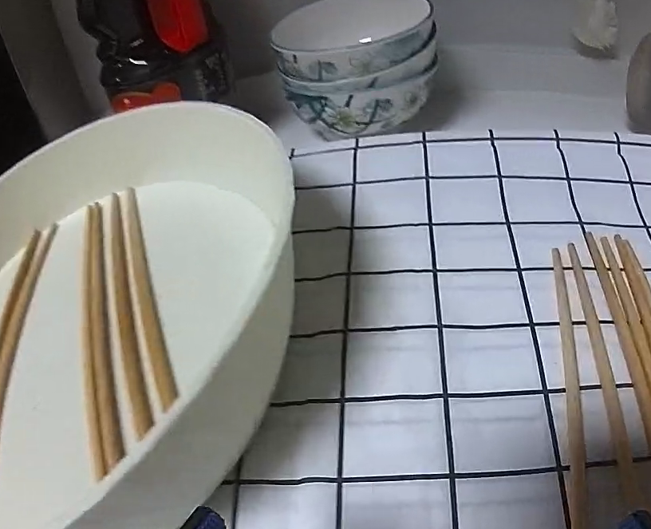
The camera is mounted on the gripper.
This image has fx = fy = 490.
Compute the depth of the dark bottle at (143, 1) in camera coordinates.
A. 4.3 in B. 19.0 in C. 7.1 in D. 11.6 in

D. 11.6 in

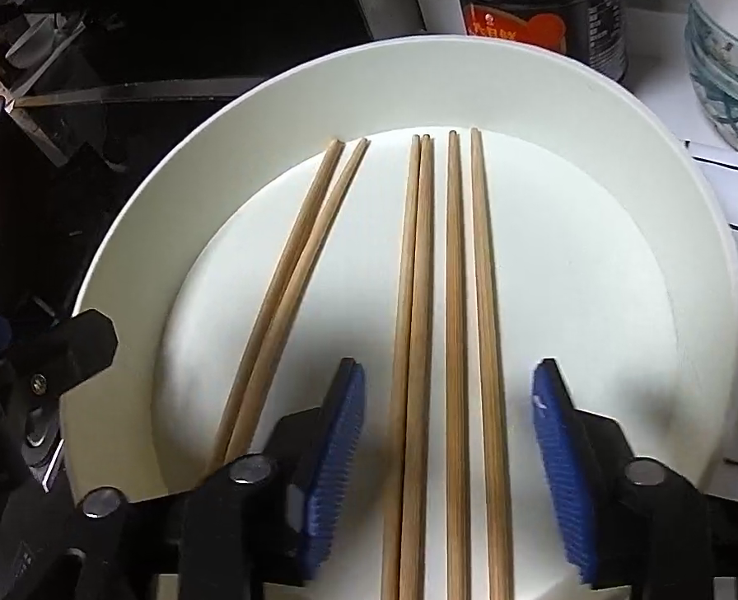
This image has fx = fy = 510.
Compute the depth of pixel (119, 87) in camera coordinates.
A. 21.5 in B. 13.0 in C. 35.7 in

A. 21.5 in

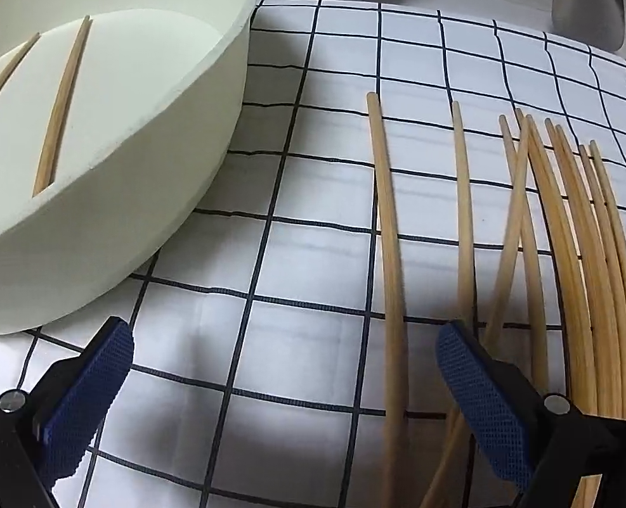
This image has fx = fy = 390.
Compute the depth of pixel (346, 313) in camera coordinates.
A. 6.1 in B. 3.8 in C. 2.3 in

A. 6.1 in

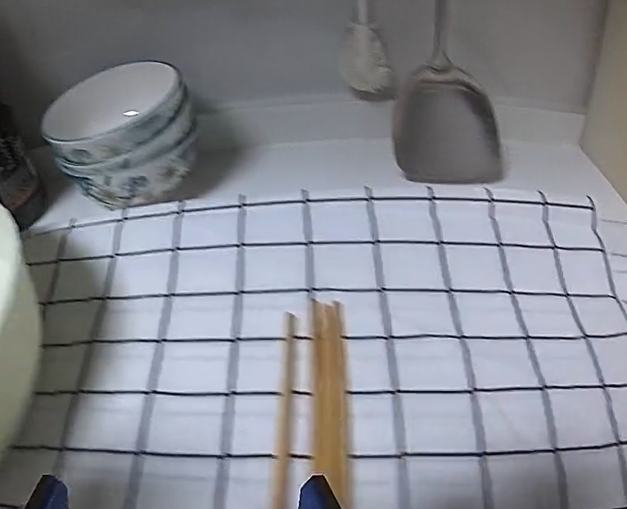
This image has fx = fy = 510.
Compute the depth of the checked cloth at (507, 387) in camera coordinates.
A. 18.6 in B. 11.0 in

B. 11.0 in

